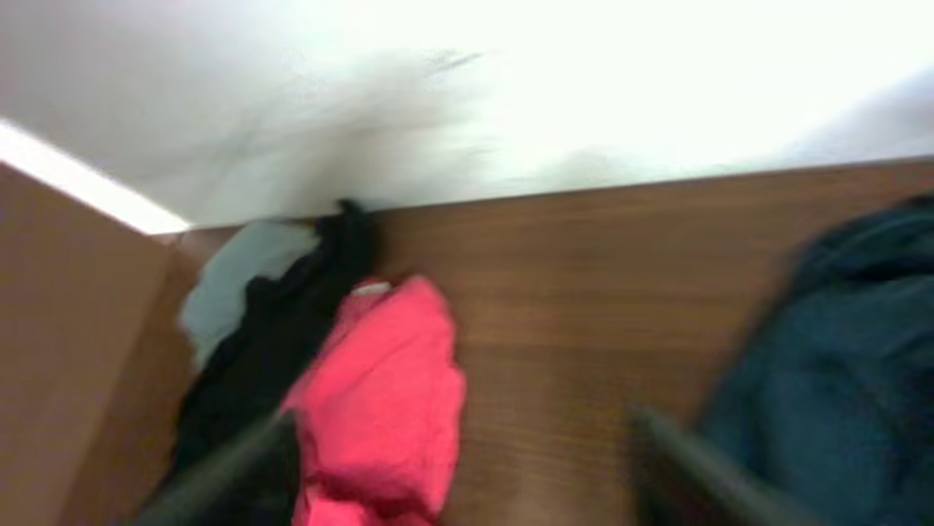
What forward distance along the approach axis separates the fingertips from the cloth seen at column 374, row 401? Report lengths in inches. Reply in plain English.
Along the tool axis, the cloth seen at column 374, row 401 sits beyond the tool tip by 9.0 inches.
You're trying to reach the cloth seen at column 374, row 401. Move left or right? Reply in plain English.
Measured against the claw, the cloth seen at column 374, row 401 lies left.
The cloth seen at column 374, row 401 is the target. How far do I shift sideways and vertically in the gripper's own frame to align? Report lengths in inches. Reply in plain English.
The alignment correction needed for the cloth seen at column 374, row 401 in the gripper frame is 3.1 inches left and 7.9 inches down.
